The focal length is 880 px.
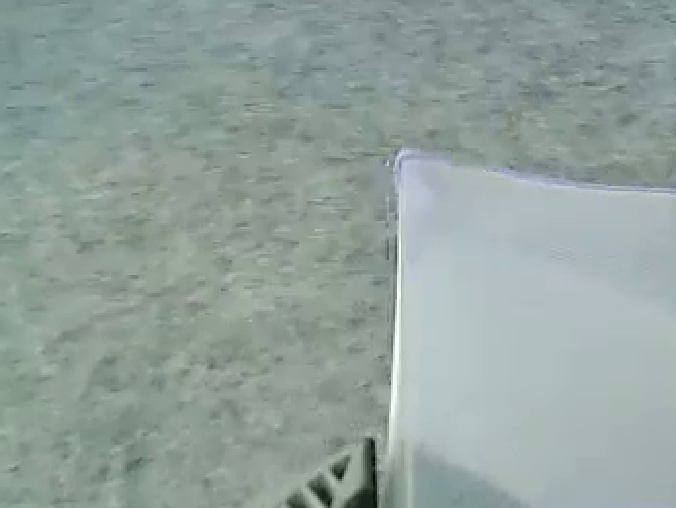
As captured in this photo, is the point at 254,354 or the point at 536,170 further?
the point at 536,170

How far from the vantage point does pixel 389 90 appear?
1.129 feet

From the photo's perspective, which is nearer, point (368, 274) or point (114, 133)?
point (368, 274)

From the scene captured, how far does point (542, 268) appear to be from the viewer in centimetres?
25.0

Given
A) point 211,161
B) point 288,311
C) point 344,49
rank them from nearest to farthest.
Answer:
1. point 288,311
2. point 211,161
3. point 344,49

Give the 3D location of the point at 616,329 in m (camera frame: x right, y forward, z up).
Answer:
(0.076, 0.233, -0.020)

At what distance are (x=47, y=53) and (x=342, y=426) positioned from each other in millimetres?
228

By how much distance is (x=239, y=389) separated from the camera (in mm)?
269

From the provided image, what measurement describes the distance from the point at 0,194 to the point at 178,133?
0.067 metres

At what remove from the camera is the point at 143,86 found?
1.211 feet

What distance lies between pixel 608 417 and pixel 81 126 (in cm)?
23.9

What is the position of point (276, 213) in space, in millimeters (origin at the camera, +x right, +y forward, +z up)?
(-21, 313, 14)

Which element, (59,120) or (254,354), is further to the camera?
(59,120)

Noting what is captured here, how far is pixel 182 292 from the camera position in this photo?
29.8cm

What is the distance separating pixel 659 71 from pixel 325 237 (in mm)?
141

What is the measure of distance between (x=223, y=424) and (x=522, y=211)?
0.111 m

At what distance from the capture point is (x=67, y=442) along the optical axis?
10.55 inches

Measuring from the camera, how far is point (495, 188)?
28.2cm

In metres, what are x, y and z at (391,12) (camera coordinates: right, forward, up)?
(0.023, 0.375, 0.100)

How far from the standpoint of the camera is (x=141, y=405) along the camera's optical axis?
27.2cm

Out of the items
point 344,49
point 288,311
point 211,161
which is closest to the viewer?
point 288,311

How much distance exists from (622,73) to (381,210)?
0.108 metres

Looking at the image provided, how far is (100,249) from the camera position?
31.7 centimetres
